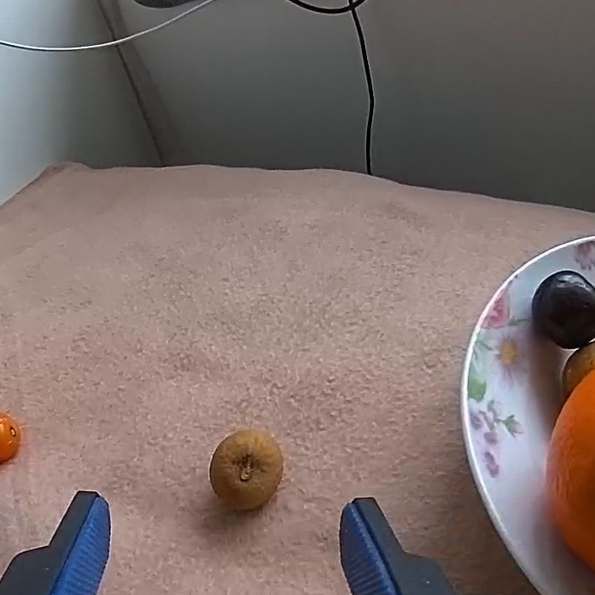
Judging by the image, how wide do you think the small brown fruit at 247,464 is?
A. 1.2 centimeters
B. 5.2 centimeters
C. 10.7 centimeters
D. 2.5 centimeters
D

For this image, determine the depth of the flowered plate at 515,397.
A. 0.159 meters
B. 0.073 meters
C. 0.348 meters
A

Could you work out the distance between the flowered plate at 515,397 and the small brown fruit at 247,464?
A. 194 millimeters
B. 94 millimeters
B

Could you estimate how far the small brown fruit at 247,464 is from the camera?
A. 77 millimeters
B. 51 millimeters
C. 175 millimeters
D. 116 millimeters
C

